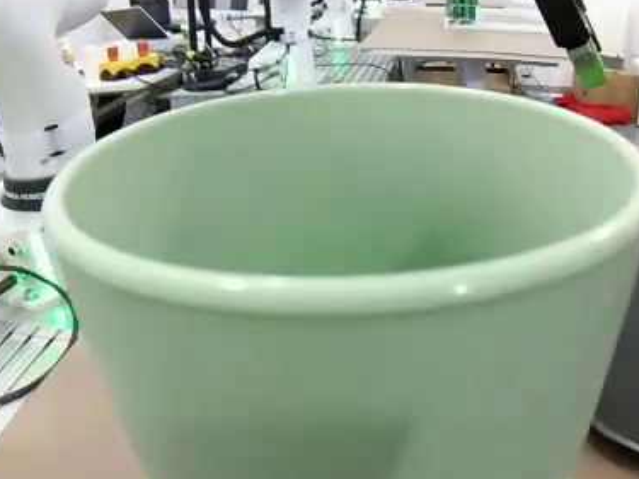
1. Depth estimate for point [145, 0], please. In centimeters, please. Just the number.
363.5
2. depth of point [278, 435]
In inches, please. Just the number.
2.4
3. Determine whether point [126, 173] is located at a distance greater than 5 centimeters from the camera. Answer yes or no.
Yes.
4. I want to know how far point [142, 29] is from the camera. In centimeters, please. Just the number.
271.0
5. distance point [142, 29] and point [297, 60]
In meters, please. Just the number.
1.382
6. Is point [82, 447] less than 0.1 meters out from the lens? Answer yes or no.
No.
